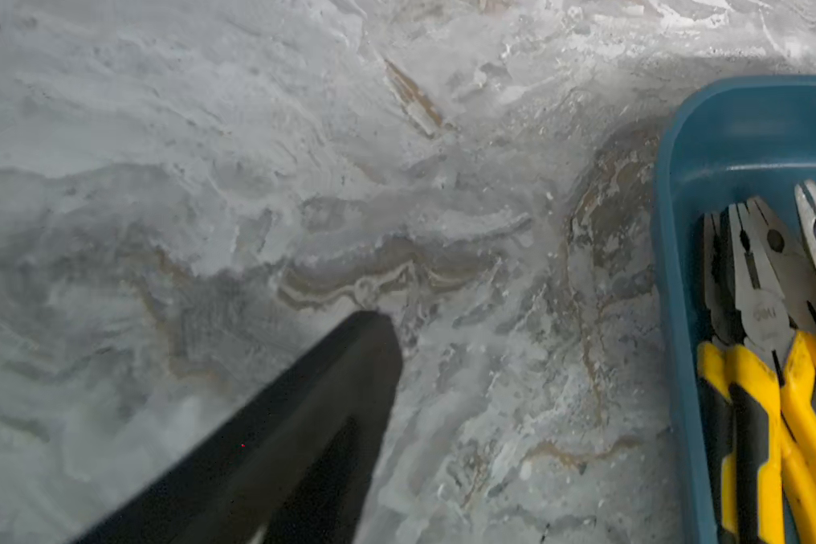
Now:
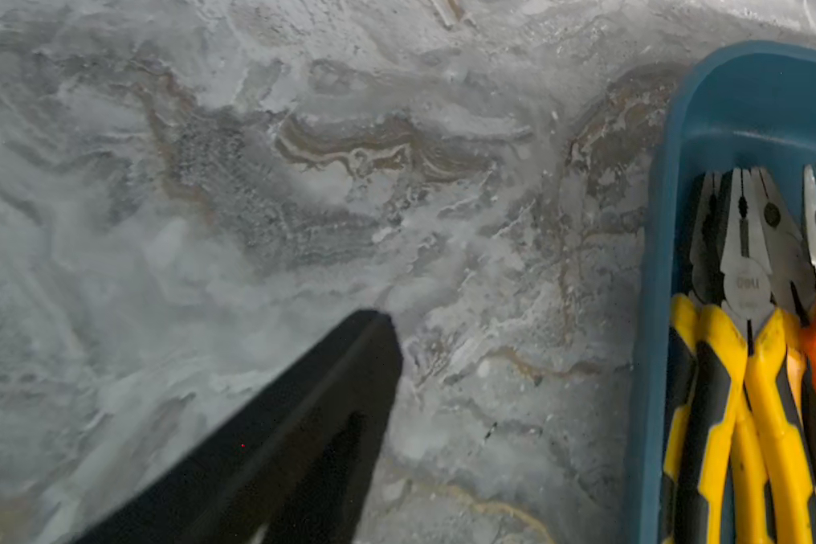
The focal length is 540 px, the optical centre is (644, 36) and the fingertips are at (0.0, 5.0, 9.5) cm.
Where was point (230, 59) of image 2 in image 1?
[220, 220]
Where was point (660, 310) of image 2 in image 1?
[684, 364]
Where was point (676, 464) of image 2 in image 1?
[733, 517]
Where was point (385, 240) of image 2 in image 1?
[405, 364]
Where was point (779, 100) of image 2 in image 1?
[760, 127]
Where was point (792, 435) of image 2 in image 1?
out of view
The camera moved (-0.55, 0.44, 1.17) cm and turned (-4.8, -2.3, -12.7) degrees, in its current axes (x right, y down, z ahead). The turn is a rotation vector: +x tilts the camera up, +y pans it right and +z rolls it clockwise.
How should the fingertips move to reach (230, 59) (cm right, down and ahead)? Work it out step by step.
Match in image 1: (220, 220)
Lens distortion: small, but non-square pixels can throw off triangulation
Estimated depth ≈ 22.9 cm
Right of the camera = (x - centre x) · depth / focal length = (230 - 644) · 22.9 / 540 = -17.6 cm
Down from the camera = (y - centre y) · depth / focal length = (59 - 36) · 22.9 / 540 = 1.0 cm
From the fingertips = (right, down, depth) - fingertips = (-17.6, 1.0, 22.9) - (0.0, 5.0, 9.5) = (-17.6, -4.0, 13.4) cm
Between the fingers? no
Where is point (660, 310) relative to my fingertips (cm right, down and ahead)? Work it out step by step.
Match in image 1: (684, 364)
Lens distortion: small, but non-square pixels can throw off triangulation
Estimated depth ≈ 17.8 cm
Right of the camera ≈ 0.5 cm
Down from the camera ≈ 8.5 cm
From the fingertips = (right, down, depth) - fingertips = (0.5, 8.5, 17.8) - (0.0, 5.0, 9.5) = (0.5, 3.5, 8.3) cm
Between the fingers? no
